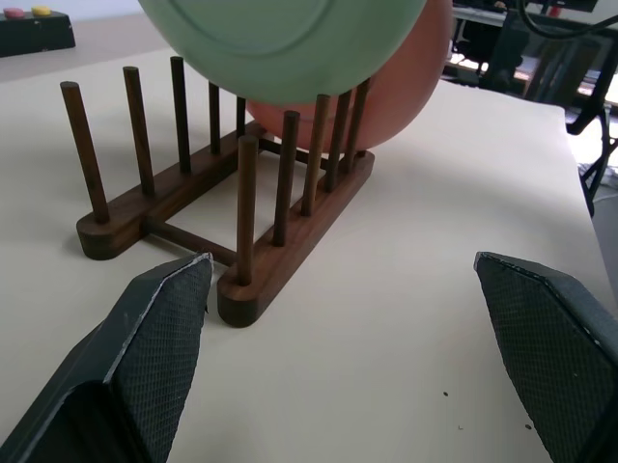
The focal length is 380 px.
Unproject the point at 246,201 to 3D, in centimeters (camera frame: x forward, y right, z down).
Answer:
(17.0, -2.8, -1.4)

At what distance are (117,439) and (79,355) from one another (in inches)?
0.58

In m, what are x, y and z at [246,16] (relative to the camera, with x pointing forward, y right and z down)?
(0.213, -0.035, -0.121)

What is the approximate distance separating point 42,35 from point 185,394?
1.999ft

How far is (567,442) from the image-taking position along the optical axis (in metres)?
0.066

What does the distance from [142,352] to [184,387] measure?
22mm

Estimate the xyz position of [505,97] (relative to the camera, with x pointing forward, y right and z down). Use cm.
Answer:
(65.4, 33.7, -23.1)

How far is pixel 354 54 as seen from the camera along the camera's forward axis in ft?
0.658

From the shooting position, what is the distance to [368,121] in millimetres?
291

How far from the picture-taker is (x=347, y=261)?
249 mm

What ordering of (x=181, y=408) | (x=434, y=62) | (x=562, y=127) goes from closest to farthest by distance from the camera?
1. (x=181, y=408)
2. (x=434, y=62)
3. (x=562, y=127)

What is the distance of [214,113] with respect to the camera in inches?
11.48

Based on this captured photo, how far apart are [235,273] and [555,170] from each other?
395 mm

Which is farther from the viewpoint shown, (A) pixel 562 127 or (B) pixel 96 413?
(A) pixel 562 127

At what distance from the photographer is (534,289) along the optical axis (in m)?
0.076

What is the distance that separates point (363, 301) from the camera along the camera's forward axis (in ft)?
0.728

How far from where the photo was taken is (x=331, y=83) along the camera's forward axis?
21.5 centimetres

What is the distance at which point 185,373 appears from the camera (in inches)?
3.21

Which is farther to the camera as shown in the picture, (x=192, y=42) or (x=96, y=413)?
(x=192, y=42)

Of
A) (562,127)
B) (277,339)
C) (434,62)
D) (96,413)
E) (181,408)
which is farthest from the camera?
(562,127)

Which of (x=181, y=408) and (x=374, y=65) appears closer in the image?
(x=181, y=408)

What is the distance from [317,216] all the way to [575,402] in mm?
199
